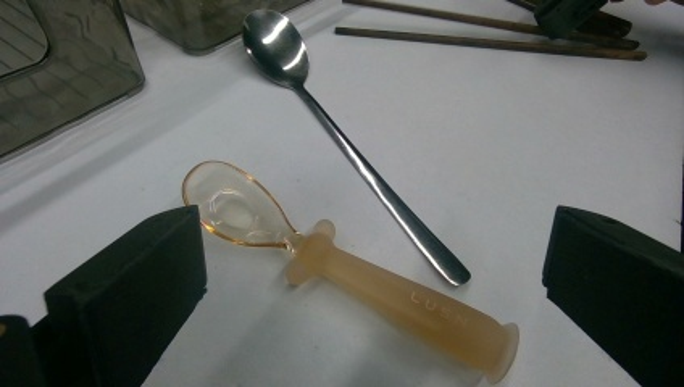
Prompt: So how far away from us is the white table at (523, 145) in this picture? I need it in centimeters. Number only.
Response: 19.7

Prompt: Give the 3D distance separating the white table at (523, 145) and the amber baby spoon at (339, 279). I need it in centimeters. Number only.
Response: 14.0

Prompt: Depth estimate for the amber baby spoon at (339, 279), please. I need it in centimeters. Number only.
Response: 12.4

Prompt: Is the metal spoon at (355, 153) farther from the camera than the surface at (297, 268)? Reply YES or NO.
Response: YES.

